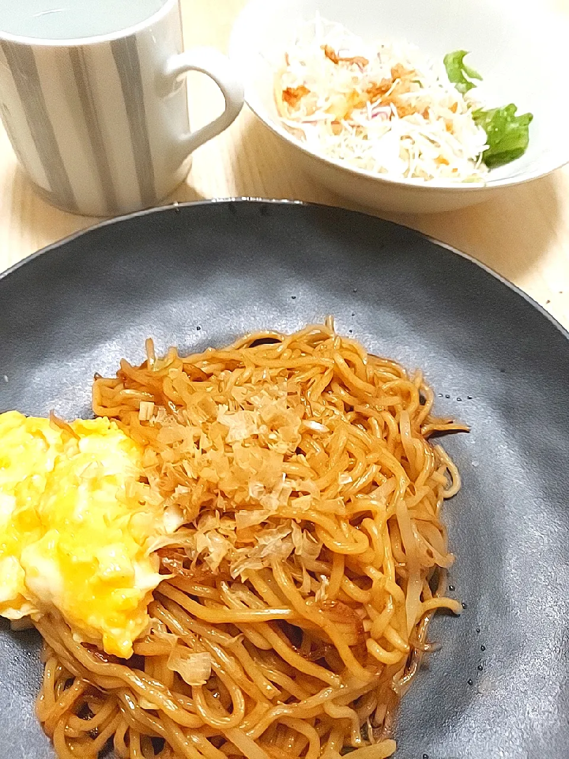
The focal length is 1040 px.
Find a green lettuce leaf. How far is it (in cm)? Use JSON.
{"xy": [504, 133], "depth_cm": 50.7}
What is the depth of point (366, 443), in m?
0.424
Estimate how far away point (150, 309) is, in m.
0.465
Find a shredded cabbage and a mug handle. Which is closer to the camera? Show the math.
Shredded cabbage: pixel (379, 107), depth ~ 52.0 cm
Mug handle: pixel (219, 77), depth ~ 45.0 cm
Compare the depths: 45.0 < 52.0
Closer: mug handle
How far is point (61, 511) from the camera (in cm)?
39.4
